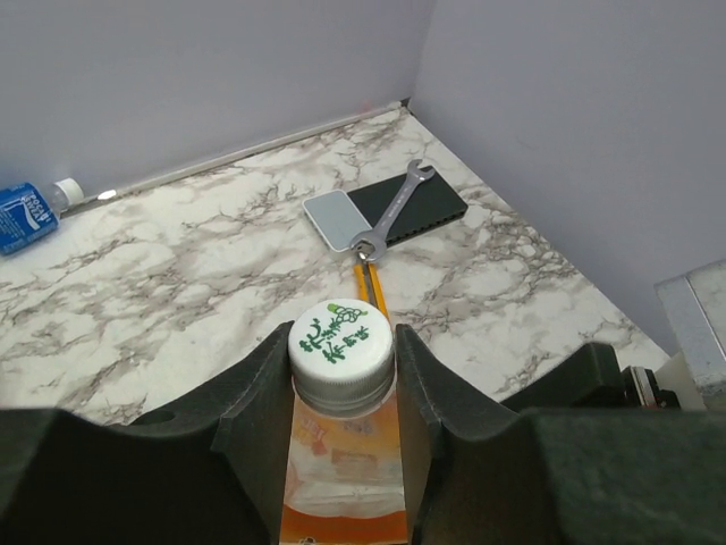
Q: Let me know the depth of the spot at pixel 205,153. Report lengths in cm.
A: 67.7cm
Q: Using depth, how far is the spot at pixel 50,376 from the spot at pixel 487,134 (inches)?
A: 27.9in
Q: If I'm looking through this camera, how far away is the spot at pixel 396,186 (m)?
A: 0.674m
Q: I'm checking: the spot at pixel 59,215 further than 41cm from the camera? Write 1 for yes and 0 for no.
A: 1
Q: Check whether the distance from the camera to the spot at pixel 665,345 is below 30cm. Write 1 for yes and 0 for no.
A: 0
